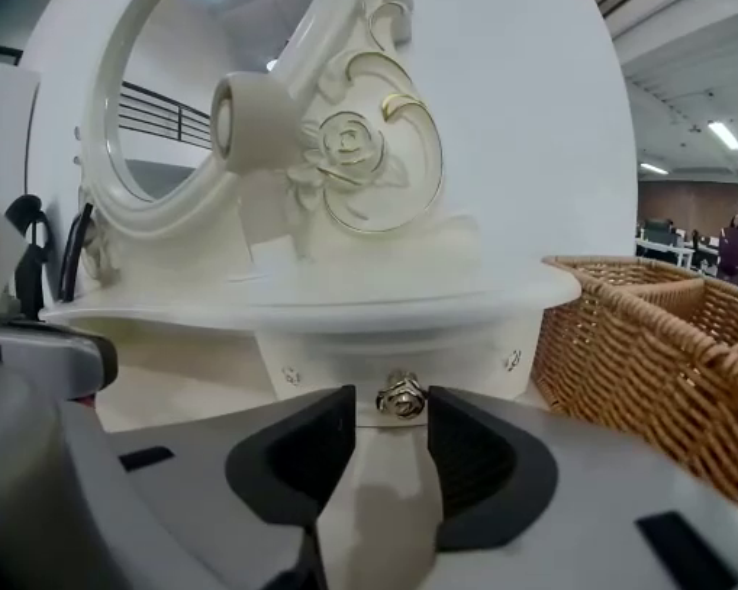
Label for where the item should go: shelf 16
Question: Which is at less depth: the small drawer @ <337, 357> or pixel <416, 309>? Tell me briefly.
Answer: Pretty sure it's pixel <416, 309>.

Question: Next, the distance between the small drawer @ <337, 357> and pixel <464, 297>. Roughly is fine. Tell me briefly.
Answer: Around 8cm.

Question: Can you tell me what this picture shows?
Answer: A two-jawed gripper reaches toward the knob of a small drawer on an ornate white vanity with a mirror, with a woven basket to the right and an office-like room behind.

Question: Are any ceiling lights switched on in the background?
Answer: Yes, bright ceiling lights are on in the room at the right.

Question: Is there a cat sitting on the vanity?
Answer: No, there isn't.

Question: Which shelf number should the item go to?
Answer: The item should go to shelf 16.

